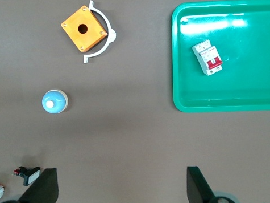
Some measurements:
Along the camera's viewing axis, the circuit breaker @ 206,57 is 482mm out.
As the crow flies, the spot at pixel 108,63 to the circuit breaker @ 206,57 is 243mm.
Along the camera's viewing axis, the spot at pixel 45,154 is 632mm out.
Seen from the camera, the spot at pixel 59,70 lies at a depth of 576mm.
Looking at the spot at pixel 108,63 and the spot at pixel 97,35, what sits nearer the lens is the spot at pixel 97,35.
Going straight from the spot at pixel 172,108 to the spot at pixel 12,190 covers 530mm.
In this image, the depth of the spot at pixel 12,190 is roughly 664mm.
